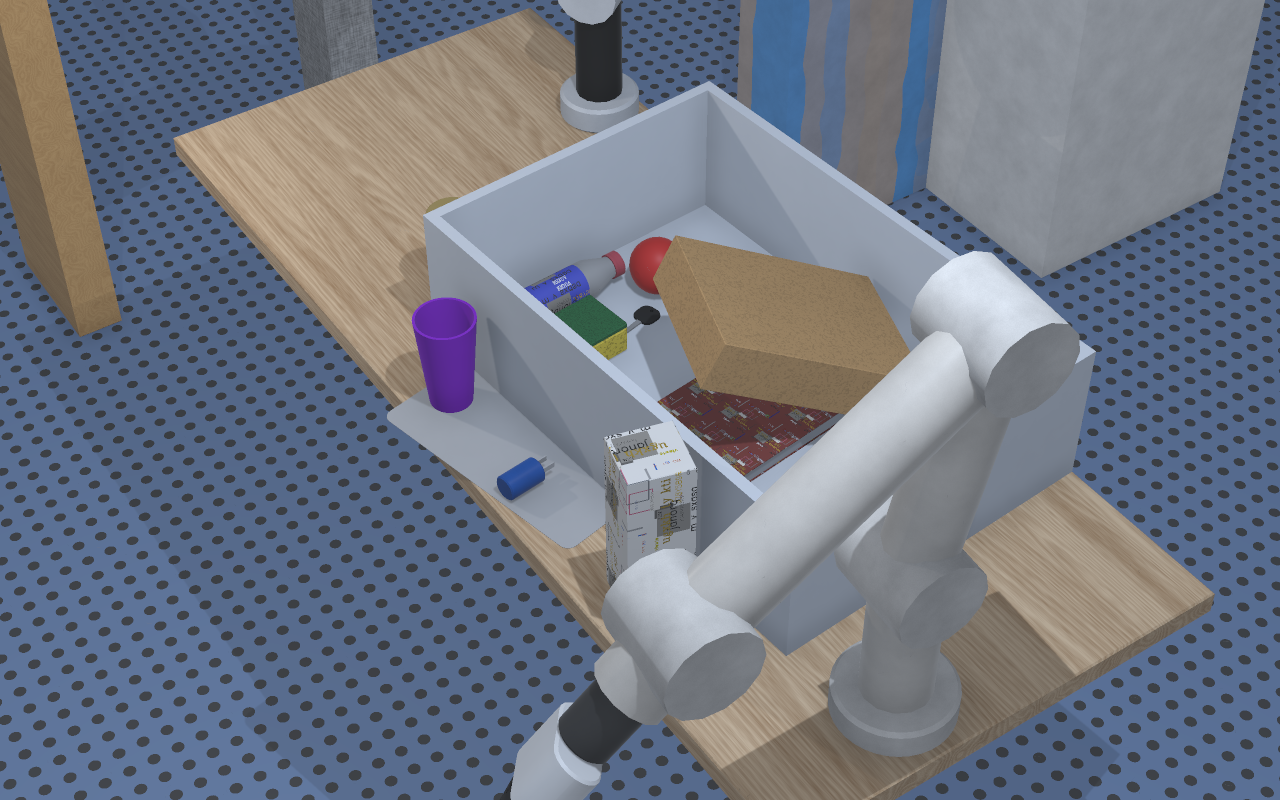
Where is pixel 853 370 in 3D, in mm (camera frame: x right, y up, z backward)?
(218, 30, -2110)

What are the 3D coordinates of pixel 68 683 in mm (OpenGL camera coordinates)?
(-849, -421, -3066)

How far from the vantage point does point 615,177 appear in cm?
236.2

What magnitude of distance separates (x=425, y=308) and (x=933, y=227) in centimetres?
183.6

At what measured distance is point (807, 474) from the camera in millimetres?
1627

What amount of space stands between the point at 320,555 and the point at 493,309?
1.179 meters

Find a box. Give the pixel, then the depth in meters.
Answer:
[777, 326], 2.109 meters

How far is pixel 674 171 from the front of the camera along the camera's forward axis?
2.424m

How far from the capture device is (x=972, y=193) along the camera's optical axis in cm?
380.5

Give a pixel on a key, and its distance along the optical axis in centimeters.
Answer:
(644, 317), 234.1 centimeters

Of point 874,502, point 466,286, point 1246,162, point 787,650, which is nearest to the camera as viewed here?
point 874,502

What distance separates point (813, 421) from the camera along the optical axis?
86.50 inches

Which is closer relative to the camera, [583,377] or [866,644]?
[866,644]

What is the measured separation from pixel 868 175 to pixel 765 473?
1734mm

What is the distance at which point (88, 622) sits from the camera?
10.341 ft

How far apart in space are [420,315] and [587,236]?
0.280 m

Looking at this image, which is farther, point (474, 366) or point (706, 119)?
point (706, 119)

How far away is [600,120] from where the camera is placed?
2590mm

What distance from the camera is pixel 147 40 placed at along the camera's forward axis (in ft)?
14.125
